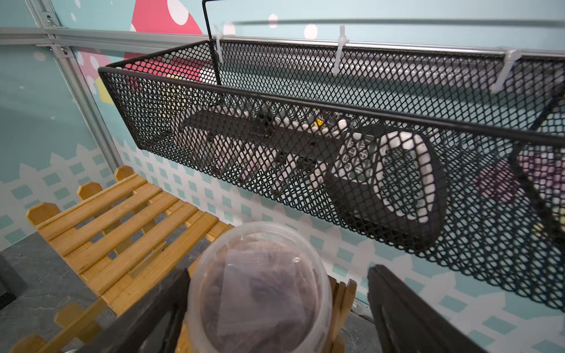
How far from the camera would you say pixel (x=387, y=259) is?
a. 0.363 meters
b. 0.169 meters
a
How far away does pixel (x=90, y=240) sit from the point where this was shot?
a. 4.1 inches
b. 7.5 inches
b
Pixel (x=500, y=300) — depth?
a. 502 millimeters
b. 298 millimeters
b
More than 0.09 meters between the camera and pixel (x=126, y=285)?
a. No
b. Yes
b
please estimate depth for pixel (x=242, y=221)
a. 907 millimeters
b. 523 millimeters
b
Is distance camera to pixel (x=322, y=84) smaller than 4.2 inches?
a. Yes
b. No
b
